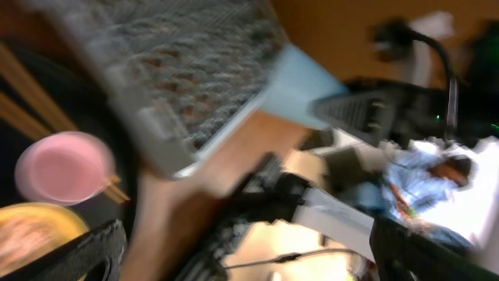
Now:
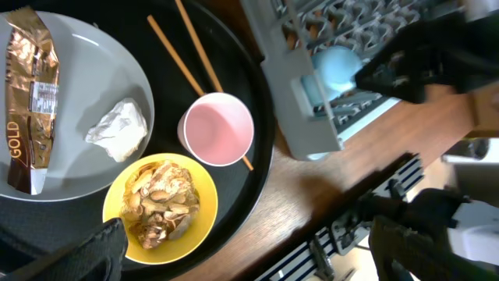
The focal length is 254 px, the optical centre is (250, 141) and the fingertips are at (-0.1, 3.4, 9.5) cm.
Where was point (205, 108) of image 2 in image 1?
[52, 151]
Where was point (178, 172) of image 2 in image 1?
[38, 222]
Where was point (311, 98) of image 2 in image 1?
[162, 125]
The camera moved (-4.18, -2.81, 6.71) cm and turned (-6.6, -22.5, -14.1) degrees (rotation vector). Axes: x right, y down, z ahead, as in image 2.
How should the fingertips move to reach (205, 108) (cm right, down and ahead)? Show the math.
In image 1: (52, 151)
Lens distortion: small, but there's too little parallax to triangulate reliably
Depth by eye ≈ 29.8 cm
Right of the camera = (x − centre x) × depth ÷ focal length = (205 − 250) × 29.8 ÷ 254 = -5.3 cm
Down from the camera = (y − centre y) × depth ÷ focal length = (108 − 141) × 29.8 ÷ 254 = -3.9 cm
From the fingertips = (right, down, depth) − fingertips = (-5.3, -3.9, 29.8) − (-0.1, 3.4, 9.5) = (-5.2, -7.3, 20.3) cm
Between the fingers? no
